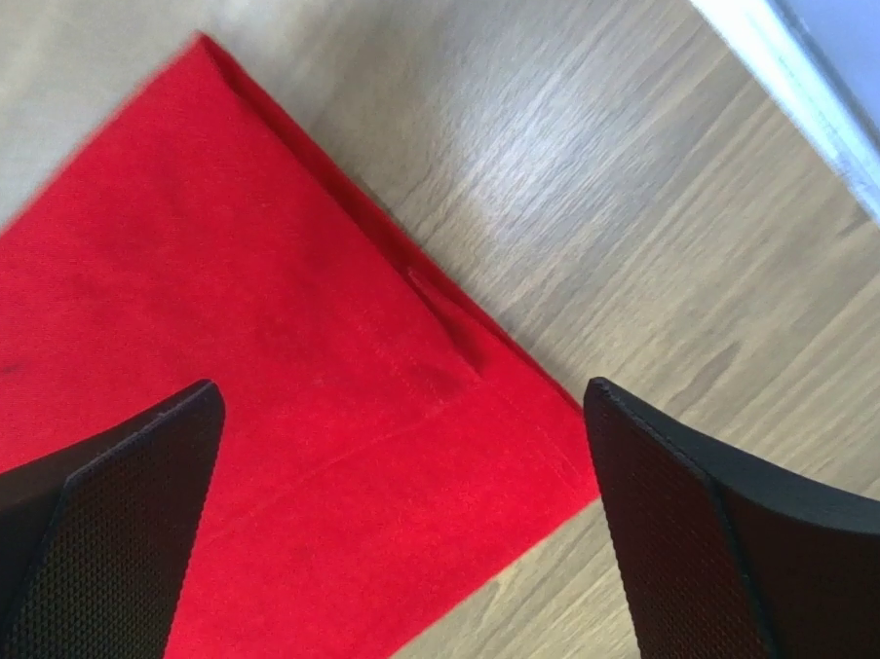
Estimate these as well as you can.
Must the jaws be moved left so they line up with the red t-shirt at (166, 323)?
Yes.
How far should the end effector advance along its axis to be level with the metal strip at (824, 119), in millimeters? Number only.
92
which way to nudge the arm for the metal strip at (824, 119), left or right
right
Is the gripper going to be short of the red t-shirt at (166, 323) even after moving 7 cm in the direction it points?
No.
